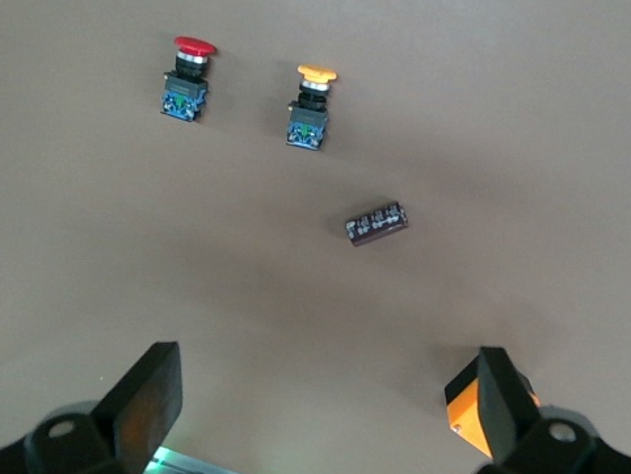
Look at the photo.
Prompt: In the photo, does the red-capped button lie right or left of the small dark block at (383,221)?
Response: left

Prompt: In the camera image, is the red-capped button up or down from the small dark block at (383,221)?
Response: up

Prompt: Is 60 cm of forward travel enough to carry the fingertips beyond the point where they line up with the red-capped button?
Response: yes

